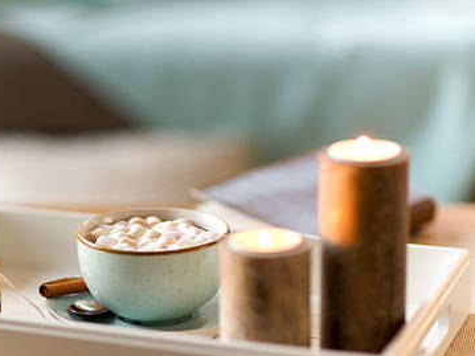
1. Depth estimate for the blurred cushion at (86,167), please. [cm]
It's 232.9 cm away.
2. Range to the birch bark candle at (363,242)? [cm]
It's about 103.8 cm away.
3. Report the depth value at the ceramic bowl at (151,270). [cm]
Roughly 114.2 cm.
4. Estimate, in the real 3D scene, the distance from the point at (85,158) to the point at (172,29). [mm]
Estimated: 259 mm.
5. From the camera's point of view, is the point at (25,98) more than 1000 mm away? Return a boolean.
True
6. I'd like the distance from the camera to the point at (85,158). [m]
Its depth is about 2.339 m.
